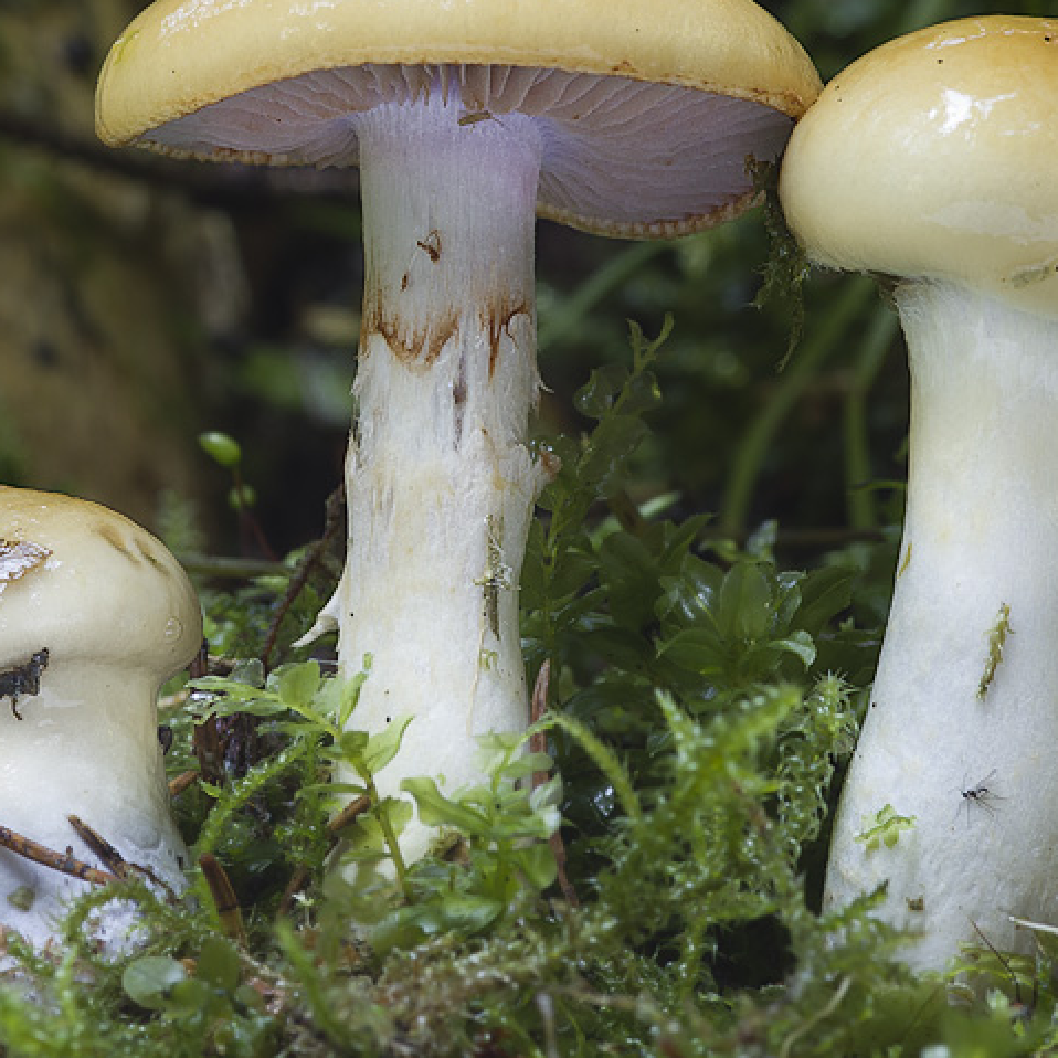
The camera is separated from the small mushroom cap located at [480, 43] by 18 centimetres.
The camera depth at the mushroom with yellow cap located at [449, 221] is 21 centimetres.
Relative to the camera, the thick white stem located at [442, 438] sits at a depth of 21 centimetres.
Looking through the camera, the spot at pixel [1019, 135] is about 18 centimetres away.
